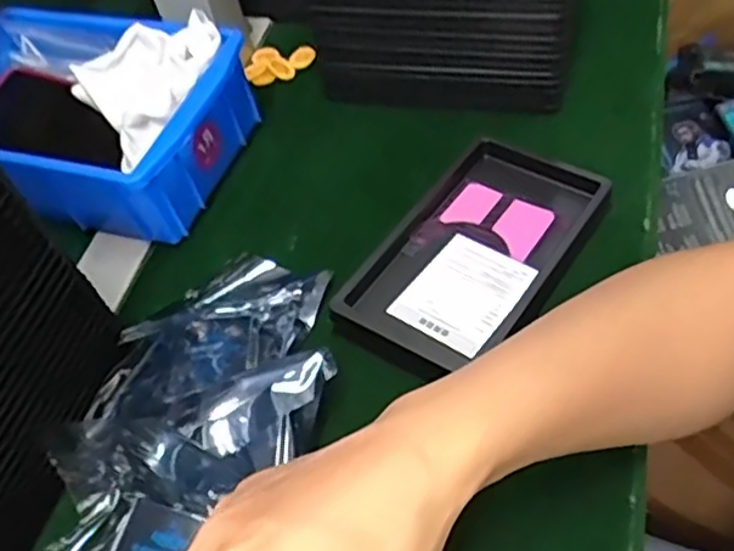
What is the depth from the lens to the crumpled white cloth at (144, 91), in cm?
45.4
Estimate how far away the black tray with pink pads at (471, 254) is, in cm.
41.5
